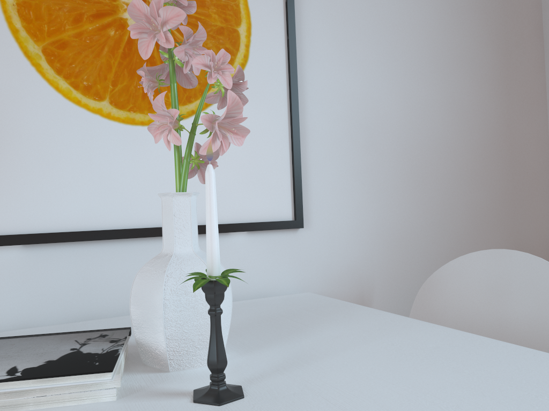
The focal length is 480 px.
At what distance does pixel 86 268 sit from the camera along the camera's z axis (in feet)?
3.27

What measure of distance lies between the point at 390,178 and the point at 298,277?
41 centimetres

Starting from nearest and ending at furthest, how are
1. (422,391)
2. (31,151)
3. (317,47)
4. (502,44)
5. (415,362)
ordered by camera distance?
(422,391)
(415,362)
(31,151)
(317,47)
(502,44)

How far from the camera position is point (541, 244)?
65.3 inches

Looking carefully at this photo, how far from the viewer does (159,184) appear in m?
1.06

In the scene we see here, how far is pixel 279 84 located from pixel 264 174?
24 cm

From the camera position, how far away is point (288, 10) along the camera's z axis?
4.00 feet

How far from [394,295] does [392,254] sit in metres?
0.12

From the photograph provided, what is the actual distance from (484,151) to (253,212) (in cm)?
86

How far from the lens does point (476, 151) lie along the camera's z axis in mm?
1532

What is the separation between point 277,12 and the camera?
1215 mm

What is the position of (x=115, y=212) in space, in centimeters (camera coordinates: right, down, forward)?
(-31, 3, 102)

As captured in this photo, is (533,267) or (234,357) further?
(533,267)

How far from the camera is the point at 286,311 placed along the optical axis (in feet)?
3.22

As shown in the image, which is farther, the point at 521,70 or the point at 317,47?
the point at 521,70

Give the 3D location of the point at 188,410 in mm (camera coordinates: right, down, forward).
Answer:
(-76, 224, 505)

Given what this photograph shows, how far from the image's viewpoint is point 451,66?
1497 millimetres

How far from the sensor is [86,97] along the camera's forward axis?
1.00m

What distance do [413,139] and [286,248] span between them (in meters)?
0.54

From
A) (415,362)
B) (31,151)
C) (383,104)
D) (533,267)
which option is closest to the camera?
(415,362)

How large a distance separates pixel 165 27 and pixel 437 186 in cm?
105

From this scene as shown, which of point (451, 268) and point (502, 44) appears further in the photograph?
point (502, 44)

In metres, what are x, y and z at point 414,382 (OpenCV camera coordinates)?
(0.18, 0.21, 0.56)
